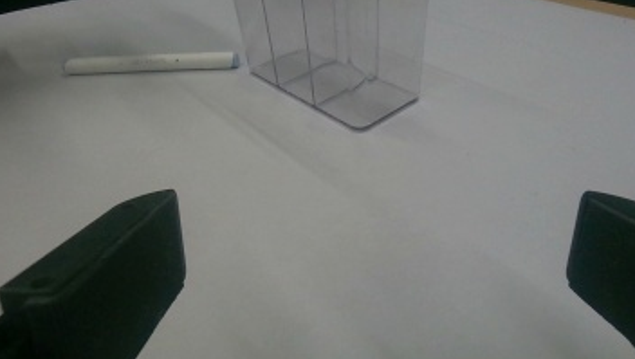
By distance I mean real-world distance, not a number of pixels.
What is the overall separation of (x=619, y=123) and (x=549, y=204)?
0.093 metres

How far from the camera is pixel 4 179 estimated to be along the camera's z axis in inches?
8.87

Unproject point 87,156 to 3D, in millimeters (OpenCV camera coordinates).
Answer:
(-137, -14, 237)

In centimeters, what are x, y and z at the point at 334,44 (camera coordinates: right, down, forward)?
(0.9, -7.3, 21.0)

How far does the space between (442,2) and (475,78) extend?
17.1 centimetres

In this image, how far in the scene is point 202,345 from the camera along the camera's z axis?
0.142m

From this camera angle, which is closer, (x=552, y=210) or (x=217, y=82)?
(x=552, y=210)

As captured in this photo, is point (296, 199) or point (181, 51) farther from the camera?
point (181, 51)

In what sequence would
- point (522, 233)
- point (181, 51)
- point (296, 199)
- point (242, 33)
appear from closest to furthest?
1. point (522, 233)
2. point (296, 199)
3. point (242, 33)
4. point (181, 51)

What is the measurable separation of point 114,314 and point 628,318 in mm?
90

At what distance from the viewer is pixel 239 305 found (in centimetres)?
15.3

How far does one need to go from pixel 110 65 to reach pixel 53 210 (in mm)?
164

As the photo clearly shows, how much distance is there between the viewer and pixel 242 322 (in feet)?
0.484

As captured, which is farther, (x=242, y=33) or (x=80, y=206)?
(x=242, y=33)

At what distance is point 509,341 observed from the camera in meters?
0.133

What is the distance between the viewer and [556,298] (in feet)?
0.473

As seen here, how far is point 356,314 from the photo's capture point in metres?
0.146

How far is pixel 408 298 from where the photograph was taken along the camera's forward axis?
149 mm

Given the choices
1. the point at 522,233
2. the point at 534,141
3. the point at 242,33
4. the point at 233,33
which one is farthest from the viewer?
the point at 233,33

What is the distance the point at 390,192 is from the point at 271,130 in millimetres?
90

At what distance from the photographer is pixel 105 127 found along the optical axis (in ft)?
0.862

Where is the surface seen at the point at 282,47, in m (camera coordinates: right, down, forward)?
(-0.022, -0.085, 0.253)

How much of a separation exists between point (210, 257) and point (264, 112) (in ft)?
0.393
